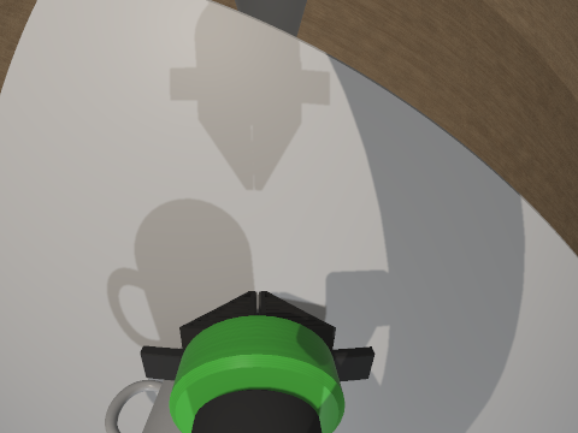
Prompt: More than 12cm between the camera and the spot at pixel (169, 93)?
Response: Yes.

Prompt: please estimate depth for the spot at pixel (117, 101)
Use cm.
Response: 19.2

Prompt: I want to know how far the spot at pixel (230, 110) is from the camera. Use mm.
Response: 199

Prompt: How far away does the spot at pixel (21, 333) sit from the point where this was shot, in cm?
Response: 23.9

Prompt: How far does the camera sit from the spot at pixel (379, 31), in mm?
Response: 976

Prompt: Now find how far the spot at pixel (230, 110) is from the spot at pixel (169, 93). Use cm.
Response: 4.4

